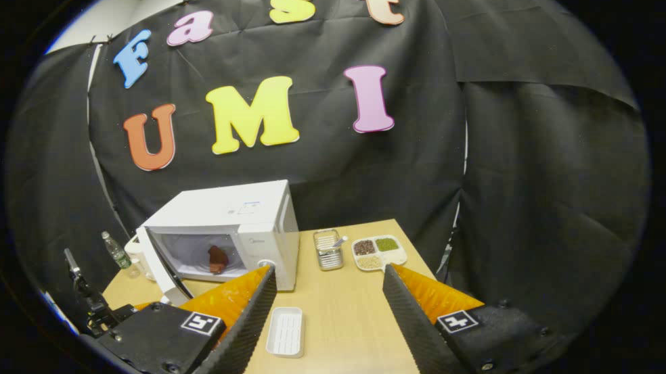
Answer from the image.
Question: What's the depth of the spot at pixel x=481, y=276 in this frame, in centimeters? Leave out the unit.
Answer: 84.5

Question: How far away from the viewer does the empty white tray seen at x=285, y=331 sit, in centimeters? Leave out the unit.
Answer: 38.5

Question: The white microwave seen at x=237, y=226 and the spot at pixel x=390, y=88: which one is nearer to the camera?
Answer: white microwave seen at x=237, y=226

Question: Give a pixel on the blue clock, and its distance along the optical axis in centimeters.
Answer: Not in view.

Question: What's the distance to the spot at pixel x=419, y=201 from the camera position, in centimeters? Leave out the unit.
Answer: 96.7

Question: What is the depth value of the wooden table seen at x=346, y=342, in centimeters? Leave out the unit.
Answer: 36.1

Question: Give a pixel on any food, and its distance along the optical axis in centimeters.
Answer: x=216, y=258, 59.7 centimeters

